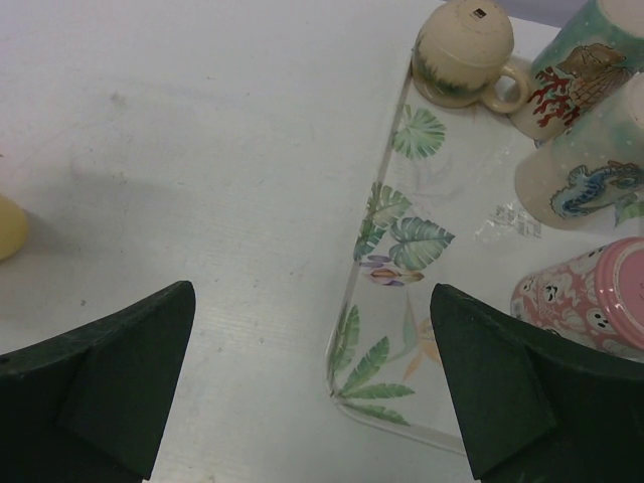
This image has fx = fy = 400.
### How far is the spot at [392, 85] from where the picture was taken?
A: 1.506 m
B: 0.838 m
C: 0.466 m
C

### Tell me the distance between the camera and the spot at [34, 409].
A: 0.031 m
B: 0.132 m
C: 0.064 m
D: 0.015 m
C

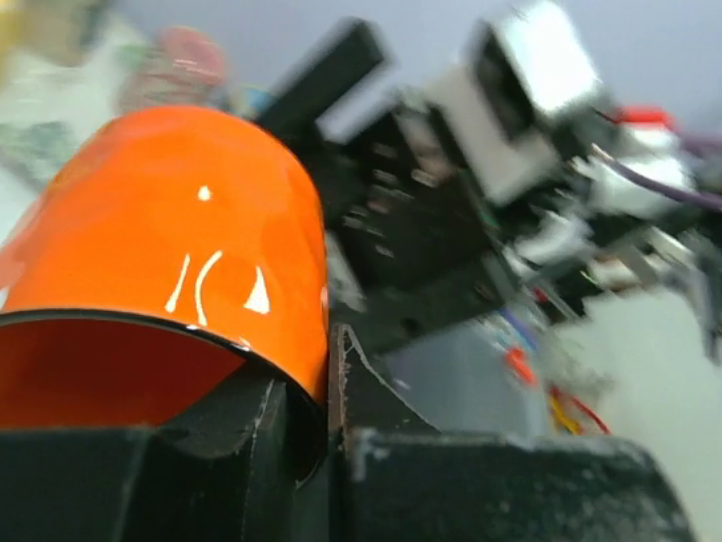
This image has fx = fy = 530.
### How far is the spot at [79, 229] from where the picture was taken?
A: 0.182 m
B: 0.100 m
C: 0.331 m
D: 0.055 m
B

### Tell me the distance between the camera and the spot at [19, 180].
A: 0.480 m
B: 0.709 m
A

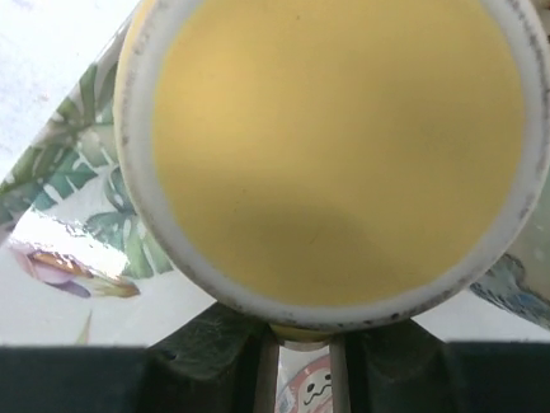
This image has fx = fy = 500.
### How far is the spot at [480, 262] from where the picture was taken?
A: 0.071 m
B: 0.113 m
A

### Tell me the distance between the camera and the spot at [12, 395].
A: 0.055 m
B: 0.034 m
B

